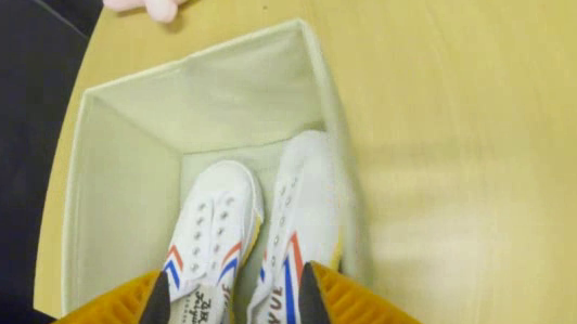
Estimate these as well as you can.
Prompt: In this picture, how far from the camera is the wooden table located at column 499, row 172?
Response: 29.1 centimeters

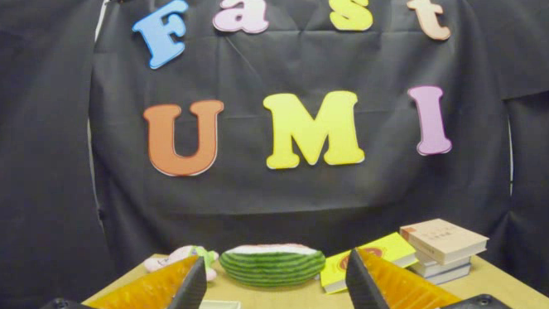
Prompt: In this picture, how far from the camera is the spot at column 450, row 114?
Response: 91.7 centimeters

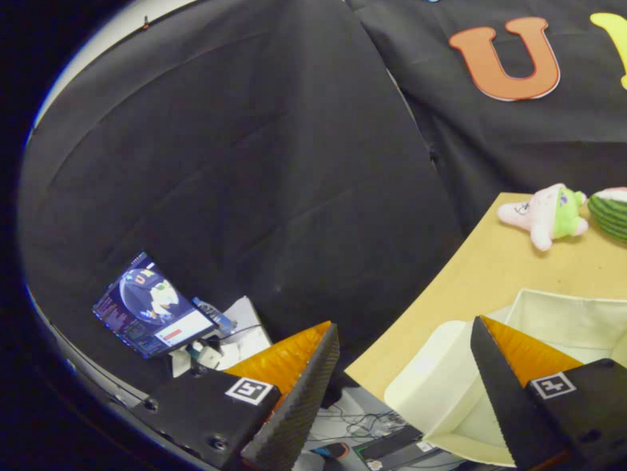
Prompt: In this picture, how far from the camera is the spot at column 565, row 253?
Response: 37.4 centimeters

